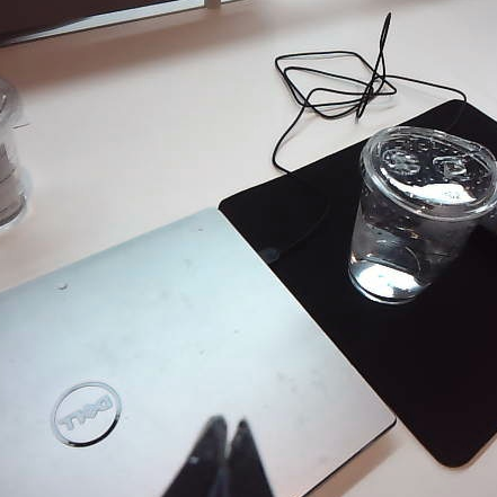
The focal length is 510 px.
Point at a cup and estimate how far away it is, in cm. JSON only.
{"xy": [423, 215], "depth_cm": 32.5}
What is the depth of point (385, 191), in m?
0.330
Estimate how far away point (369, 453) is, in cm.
33.8
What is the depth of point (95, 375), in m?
0.333
